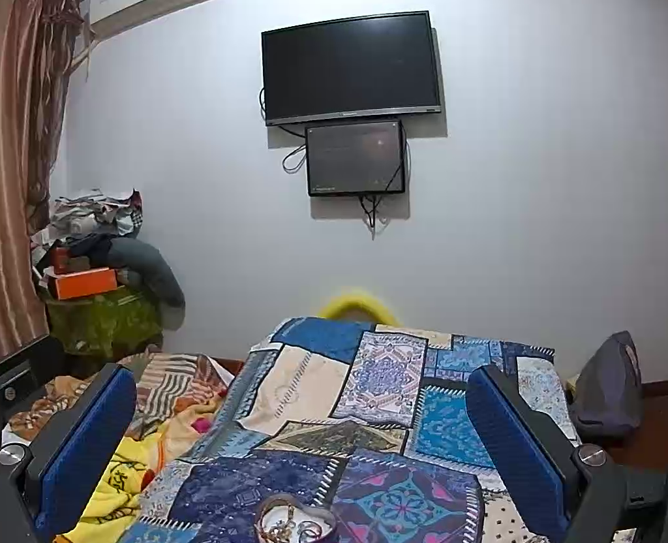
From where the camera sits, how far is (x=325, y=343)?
100.6cm

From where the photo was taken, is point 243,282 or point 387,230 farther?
point 243,282

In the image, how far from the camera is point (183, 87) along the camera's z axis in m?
1.75

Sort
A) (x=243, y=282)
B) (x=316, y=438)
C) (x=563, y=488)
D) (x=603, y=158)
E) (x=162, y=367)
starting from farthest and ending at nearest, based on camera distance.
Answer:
(x=243, y=282) → (x=603, y=158) → (x=162, y=367) → (x=316, y=438) → (x=563, y=488)

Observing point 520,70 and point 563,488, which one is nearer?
point 563,488

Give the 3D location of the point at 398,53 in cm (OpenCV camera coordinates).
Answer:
(27.5, -87.0, 144.0)

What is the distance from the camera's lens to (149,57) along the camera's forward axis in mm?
1761

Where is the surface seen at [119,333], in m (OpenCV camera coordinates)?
(-0.966, 0.291, 1.628)

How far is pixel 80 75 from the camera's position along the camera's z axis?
73.91 inches

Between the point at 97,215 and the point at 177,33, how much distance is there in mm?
1022

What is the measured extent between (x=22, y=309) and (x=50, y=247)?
34.9cm

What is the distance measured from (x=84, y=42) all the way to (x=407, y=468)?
268.3 cm

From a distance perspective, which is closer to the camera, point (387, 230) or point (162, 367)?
point (162, 367)

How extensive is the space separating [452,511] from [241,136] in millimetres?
1694

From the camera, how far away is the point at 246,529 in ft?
1.40

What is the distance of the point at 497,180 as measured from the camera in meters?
1.52

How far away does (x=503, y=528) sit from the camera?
39.7cm

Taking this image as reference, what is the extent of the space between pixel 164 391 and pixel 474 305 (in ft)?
4.11

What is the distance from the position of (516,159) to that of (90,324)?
6.417 ft

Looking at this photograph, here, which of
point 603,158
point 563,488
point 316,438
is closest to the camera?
point 563,488

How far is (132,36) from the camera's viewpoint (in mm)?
1759

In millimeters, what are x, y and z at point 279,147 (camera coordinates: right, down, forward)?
(-235, -546, 1705)

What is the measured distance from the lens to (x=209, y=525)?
42.5 centimetres
